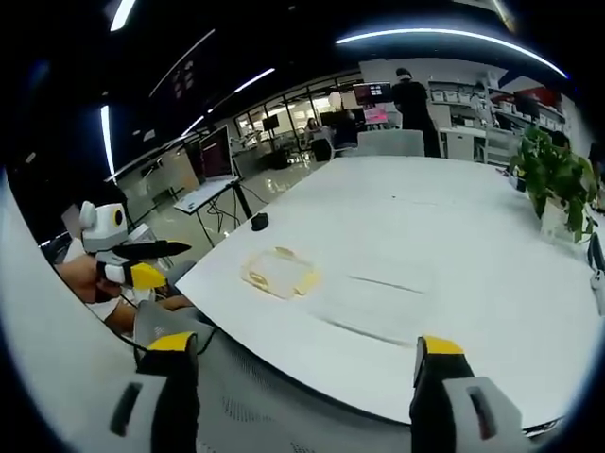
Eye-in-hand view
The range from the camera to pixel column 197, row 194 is 824 millimetres.
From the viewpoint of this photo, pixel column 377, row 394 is 190 millimetres away.
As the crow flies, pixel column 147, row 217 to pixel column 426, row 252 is 5808 millimetres.
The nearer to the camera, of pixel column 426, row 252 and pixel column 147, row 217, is pixel column 426, row 252.
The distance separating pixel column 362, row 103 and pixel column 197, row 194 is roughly 2768 millimetres.
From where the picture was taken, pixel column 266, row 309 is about 370 millimetres away.
